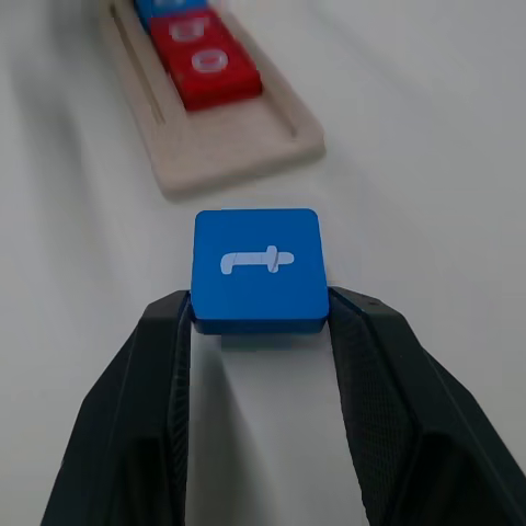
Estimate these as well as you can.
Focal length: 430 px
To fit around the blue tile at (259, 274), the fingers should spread 1.2 inches.
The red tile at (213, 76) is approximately 1.3 inches in width.
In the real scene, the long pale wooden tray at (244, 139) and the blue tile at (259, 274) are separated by 3.2 inches, point to point.
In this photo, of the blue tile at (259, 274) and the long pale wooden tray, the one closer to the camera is the blue tile.
